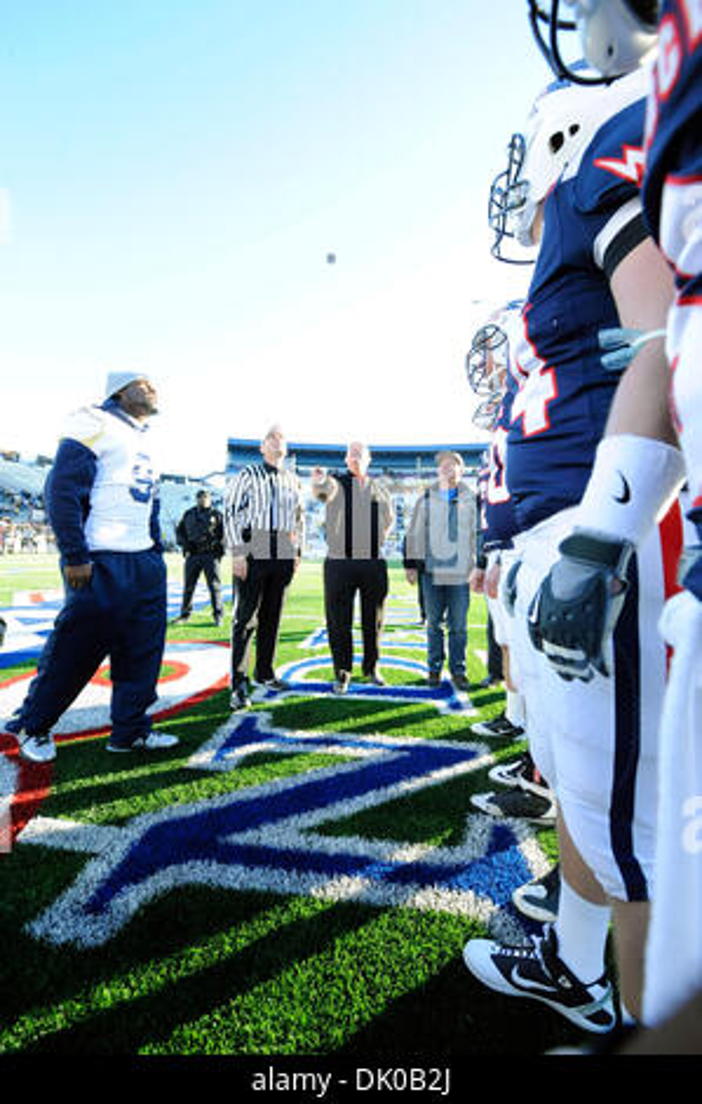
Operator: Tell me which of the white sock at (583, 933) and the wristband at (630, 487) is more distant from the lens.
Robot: the white sock
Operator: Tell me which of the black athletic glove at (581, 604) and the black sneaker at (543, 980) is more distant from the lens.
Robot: the black sneaker
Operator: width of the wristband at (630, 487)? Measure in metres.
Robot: approx. 0.100 m
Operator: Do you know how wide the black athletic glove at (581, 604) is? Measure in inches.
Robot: approx. 4.1 in
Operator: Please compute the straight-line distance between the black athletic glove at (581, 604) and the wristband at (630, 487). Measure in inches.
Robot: approx. 6.1 in
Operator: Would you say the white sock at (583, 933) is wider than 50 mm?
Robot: yes
